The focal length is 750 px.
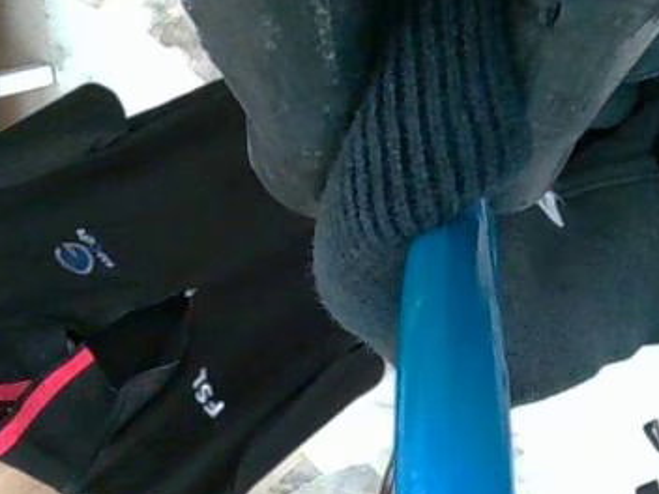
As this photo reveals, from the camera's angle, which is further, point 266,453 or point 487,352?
point 266,453

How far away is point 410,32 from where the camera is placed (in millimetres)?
63

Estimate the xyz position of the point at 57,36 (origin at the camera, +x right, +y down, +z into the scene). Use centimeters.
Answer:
(-50.2, -38.9, 139.5)

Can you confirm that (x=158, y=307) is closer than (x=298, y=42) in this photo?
No

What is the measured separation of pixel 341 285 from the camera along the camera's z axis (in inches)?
2.97

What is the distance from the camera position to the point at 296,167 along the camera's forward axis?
0.075m

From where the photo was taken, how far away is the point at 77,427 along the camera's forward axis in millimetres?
642

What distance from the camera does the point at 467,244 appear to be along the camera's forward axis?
2.59 inches

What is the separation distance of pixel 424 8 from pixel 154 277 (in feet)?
2.280

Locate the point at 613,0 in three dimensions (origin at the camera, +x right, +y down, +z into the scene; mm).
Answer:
(23, -20, 60)

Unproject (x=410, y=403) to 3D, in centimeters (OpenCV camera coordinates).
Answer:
(0.7, 1.4, 6.8)

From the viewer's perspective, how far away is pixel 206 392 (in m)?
0.706

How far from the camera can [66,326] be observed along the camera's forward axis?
0.669 metres

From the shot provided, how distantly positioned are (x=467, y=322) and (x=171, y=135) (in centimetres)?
80.2

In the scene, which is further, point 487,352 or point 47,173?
point 47,173

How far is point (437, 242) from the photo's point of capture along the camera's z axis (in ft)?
0.216

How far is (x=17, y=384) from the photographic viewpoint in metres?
0.632

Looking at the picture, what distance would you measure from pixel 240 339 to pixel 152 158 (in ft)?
0.721

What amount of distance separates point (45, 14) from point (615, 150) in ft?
4.376

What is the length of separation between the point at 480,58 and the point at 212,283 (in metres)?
0.712

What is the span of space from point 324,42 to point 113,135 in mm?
761
